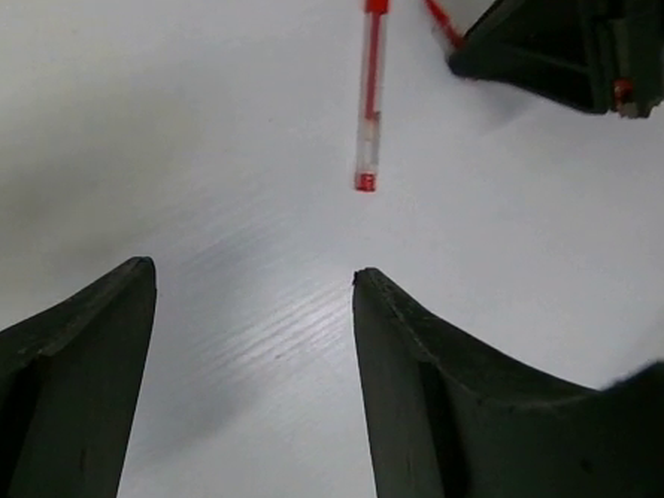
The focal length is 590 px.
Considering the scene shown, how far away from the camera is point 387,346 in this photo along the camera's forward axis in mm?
105

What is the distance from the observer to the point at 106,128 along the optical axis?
204 millimetres

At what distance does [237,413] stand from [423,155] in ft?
0.492

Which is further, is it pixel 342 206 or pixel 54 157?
pixel 342 206

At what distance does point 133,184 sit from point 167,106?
33 millimetres

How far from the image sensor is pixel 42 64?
7.50 inches

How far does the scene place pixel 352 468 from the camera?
0.904 feet

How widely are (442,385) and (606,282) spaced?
34.6cm

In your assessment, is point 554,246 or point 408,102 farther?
point 554,246

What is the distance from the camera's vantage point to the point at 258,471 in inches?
9.73

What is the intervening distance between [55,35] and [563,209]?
0.289m

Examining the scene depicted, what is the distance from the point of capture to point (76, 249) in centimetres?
20.1

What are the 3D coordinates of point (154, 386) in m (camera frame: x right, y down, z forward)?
(-0.067, 0.052, 0.220)

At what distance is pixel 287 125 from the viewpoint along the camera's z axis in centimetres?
24.8

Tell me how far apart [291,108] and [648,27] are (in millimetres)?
133

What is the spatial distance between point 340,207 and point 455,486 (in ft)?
0.666

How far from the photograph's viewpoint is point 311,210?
0.257 meters

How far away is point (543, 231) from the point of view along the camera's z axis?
0.347 metres

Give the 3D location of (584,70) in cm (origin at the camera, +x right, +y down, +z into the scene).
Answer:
(10.5, -7.5, 25.0)

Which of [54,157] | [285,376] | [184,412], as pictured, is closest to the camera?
[54,157]

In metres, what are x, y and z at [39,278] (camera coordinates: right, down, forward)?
(-0.101, 0.010, 0.194)

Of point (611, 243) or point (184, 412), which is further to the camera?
point (611, 243)

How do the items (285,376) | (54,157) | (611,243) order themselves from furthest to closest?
(611,243), (285,376), (54,157)
